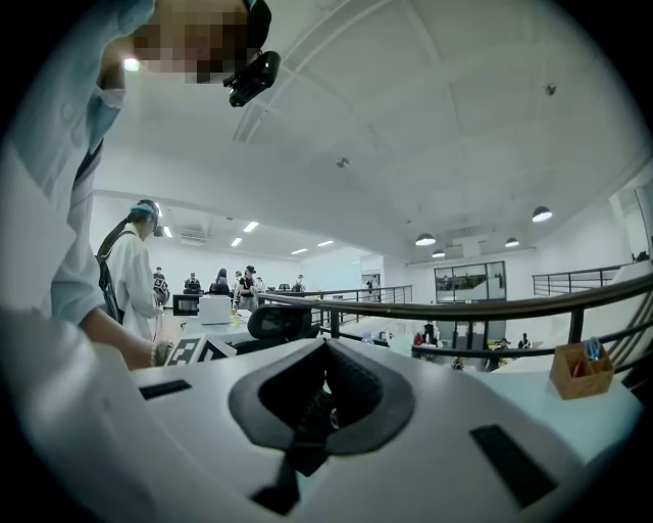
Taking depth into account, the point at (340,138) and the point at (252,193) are 6 feet apart.
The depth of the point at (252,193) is 7 feet.
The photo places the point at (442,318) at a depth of 2 feet.
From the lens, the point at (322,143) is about 8 feet away.
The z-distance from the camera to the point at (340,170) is 10 feet.
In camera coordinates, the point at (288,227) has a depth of 9 feet.
